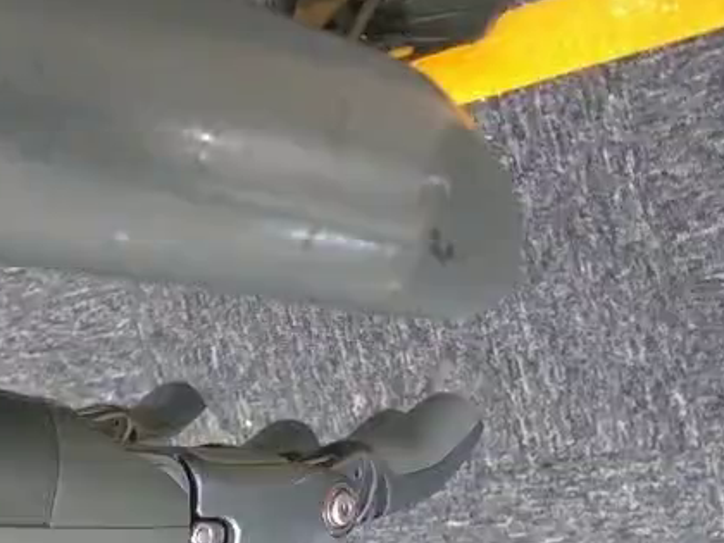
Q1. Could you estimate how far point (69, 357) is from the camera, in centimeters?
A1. ~80.9 cm

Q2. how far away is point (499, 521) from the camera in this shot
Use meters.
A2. ~0.687 m

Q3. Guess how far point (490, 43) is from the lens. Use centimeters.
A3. ~63.8 cm

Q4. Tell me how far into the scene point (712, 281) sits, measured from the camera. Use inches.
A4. ~24.1 in

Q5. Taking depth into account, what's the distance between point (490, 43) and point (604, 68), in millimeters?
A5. ~92 mm

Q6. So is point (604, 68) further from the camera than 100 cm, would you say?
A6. no

